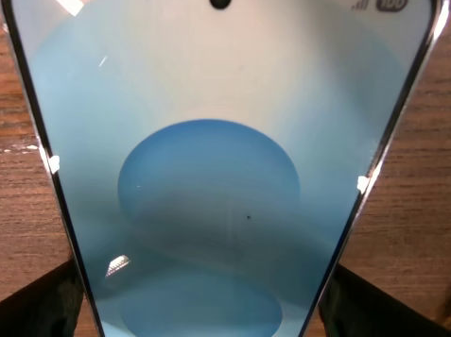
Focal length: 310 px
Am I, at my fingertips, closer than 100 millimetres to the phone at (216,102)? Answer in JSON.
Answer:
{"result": true}
